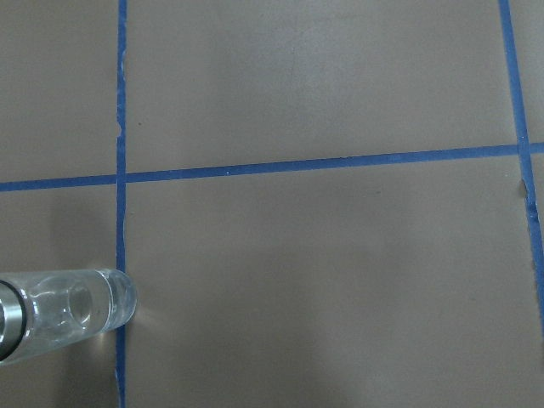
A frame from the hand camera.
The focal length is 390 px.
In this image, the depth of pixel (x=374, y=124) is roughly 15.6 inches.
In this image, the depth of pixel (x=8, y=31) is roughly 17.7 inches.
In this image, the depth of pixel (x=123, y=71) is roughly 16.9 inches.
In this image, the depth of pixel (x=273, y=213) is roughly 15.5 inches.
In this image, the depth of pixel (x=295, y=141) is roughly 15.8 inches.
In this image, the depth of pixel (x=63, y=150) is roughly 16.7 inches.
Pixel (x=457, y=64) has a depth from the camera of 15.5 inches.
